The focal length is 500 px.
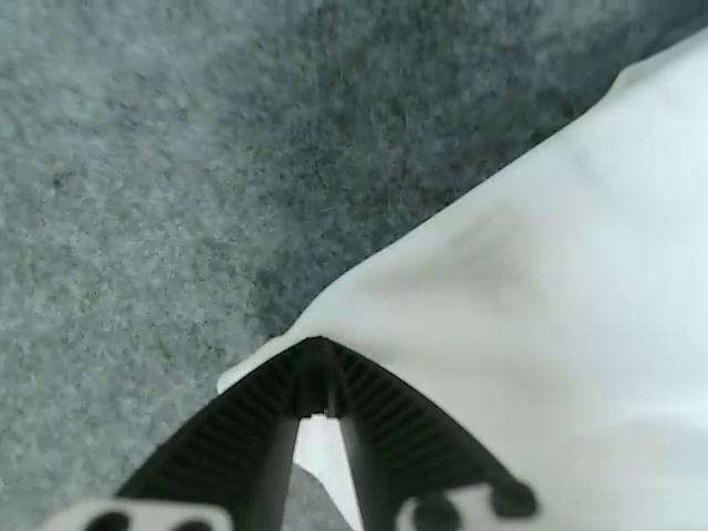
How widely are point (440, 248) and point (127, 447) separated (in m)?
0.126

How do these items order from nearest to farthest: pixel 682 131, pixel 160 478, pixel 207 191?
pixel 160 478
pixel 682 131
pixel 207 191

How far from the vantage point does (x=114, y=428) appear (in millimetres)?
171

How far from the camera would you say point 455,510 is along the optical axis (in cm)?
7.2

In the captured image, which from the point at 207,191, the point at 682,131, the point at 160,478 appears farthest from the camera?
the point at 207,191

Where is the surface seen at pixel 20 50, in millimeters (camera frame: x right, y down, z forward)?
(-99, -65, 149)

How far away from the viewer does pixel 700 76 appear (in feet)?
0.422

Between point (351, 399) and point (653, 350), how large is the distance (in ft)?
0.314

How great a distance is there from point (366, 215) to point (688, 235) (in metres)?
0.089

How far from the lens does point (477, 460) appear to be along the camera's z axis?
0.085m

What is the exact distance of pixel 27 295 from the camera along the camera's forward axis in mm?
164

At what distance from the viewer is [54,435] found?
0.172 meters

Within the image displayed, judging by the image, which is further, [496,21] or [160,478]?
[496,21]

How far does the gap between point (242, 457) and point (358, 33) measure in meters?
0.117

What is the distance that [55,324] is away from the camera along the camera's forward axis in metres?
0.165

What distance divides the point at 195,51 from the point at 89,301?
3.38 inches

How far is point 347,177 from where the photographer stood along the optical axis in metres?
0.152

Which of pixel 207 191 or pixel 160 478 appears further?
pixel 207 191

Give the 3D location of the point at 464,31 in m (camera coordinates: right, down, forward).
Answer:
(0.032, -0.067, 0.144)

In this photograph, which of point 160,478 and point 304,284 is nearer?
point 160,478

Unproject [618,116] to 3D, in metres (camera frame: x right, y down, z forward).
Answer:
(0.071, -0.040, 0.133)

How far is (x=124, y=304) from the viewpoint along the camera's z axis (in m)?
0.163

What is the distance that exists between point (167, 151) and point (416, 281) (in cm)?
8.5
